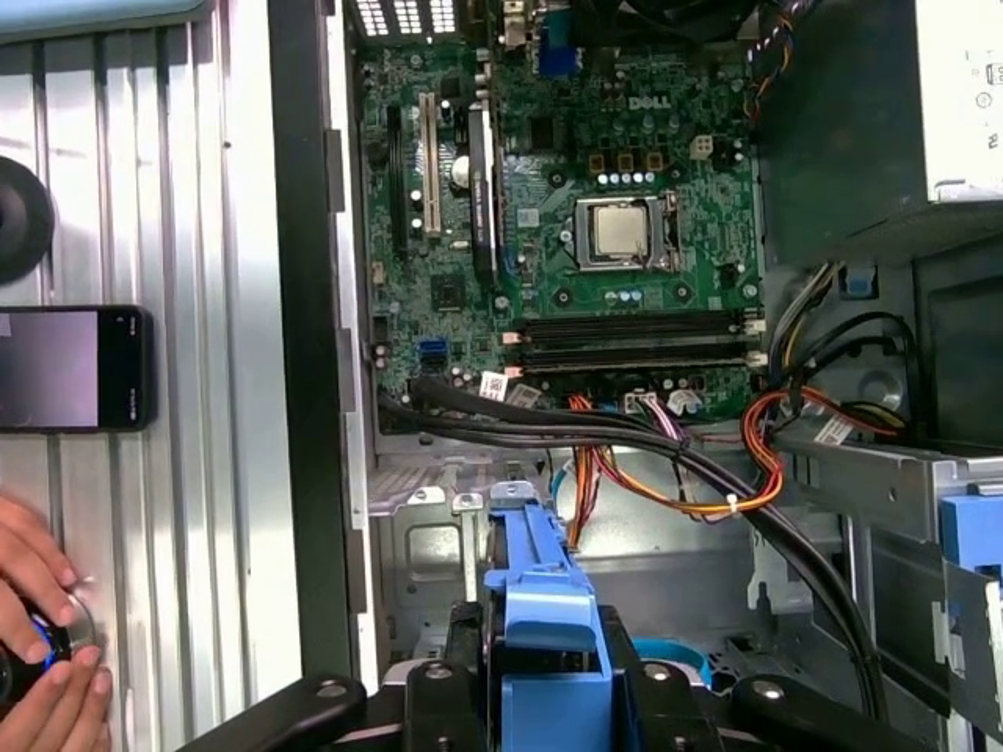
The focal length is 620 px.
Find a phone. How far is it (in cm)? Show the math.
Position in the image: (74, 364)
Endpoints: (78, 307), (78, 431)
Size in pixels = 431 - 307 = 124 px
Physical size ≈ 7.8 cm
Distance from the camera = focal length · physical size / size in pixels = 620 · 7.8 / 124 = 39.0 cm
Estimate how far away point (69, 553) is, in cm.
39.6
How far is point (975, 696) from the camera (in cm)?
22.6
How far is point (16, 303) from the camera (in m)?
0.397
